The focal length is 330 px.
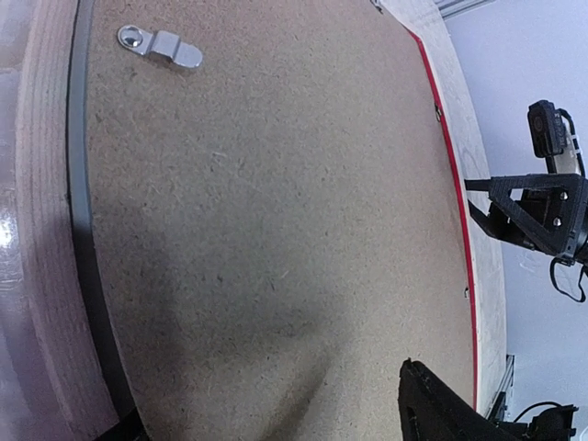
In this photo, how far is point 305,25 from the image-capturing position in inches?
6.20

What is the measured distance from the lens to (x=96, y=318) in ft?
0.243

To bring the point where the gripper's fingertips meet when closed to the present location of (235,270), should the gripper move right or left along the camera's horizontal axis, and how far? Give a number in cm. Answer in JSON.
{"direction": "left", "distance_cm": 2.1}

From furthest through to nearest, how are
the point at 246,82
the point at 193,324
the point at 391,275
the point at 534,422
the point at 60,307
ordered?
the point at 534,422 > the point at 391,275 > the point at 246,82 > the point at 193,324 > the point at 60,307

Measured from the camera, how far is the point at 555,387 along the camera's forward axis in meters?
0.463

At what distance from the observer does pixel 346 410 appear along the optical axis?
137 millimetres

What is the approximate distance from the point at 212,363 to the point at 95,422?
1.66 inches

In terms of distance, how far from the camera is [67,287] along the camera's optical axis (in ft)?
0.228

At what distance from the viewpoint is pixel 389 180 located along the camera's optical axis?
195 millimetres

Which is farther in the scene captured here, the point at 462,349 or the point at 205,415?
the point at 462,349

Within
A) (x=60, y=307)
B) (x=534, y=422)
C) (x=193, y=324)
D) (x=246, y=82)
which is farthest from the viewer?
(x=534, y=422)

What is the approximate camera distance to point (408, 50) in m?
0.266

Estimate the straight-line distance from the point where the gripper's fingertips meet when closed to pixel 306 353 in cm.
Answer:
3.0

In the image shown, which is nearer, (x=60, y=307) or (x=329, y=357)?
(x=60, y=307)

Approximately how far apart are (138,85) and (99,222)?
0.149 ft

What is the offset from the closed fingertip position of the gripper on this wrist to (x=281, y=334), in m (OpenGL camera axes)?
(-0.006, 0.008, -0.022)

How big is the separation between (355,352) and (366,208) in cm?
7.5

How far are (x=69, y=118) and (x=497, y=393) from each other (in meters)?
0.645

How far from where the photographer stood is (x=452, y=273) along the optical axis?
0.255 meters

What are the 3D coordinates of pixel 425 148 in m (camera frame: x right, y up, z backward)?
(0.108, 0.060, -0.249)

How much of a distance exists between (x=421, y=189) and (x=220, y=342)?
188 mm

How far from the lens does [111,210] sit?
0.262ft

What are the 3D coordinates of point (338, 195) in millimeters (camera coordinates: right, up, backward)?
(21, 12, -155)

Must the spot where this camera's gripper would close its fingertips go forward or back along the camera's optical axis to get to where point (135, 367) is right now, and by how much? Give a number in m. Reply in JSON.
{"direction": "back", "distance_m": 0.019}

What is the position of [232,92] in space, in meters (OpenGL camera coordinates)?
(-0.024, 0.050, -0.117)

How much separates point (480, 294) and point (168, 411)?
1.313ft
